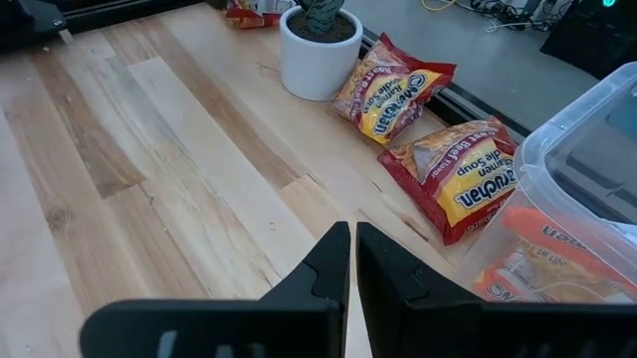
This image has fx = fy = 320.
Q: The spot at <158, 223> is how far from the camera? (Unit: centimeters)
A: 28.6 centimeters.
Q: How long would a straight line from the spot at <485, 185> to the spot at <489, 81> be? (Unit: centimeters)
A: 217.6 centimeters.
Q: distance from camera to the spot at <489, 81>? (Unit: centimeters)
A: 213.5 centimeters.
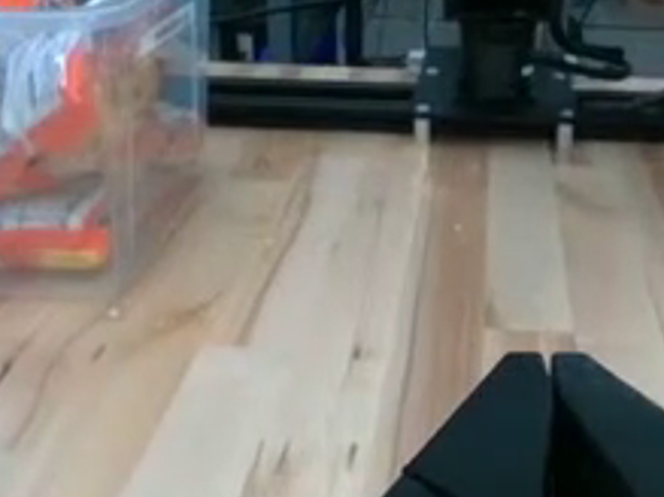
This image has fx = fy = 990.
Q: The spot at <56, 395> is how far from the camera? (Unit: centimeters)
A: 45.3 centimeters.
Q: How long would a straight line from the spot at <247, 140> to the spot at <201, 83> be? (Unit: centimeters)
A: 11.2 centimeters.
Q: distance from camera to the spot at <137, 474>? (Unit: centimeters)
A: 40.0 centimeters.
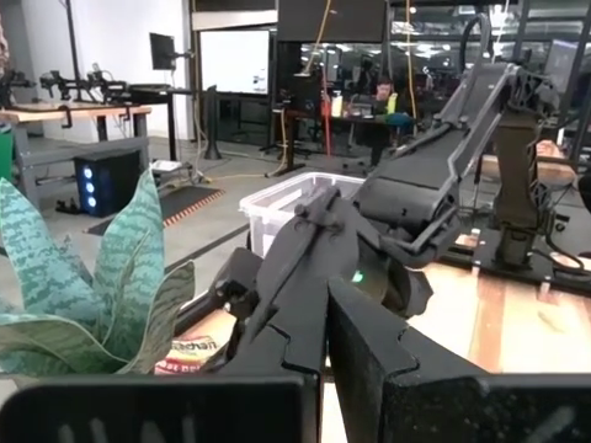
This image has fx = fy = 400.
Q: The spot at <17, 31> is how far from the camera? (Unit: centimeters)
A: 452.5 centimeters.
Q: How long would a straight line from the spot at <233, 228> to the spot at <509, 311> be? (Unit: centimeters)
A: 299.2 centimeters.
Q: distance from camera to the spot at <102, 195>? (Unit: centimeters)
A: 357.7 centimeters.
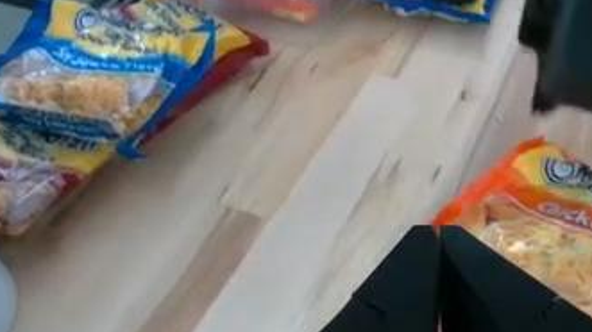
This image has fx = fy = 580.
Q: The spot at <219, 282> is how far from the camera? (Unit: centimeters)
A: 35.0 centimeters.
Q: How long would a straight line from the spot at <383, 150> to the spot at <569, 193> be? (Unit: centimeters)
A: 13.7 centimeters.
Q: distance from camera to the spot at <143, 8>? (Unit: centimeters)
A: 47.6 centimeters.
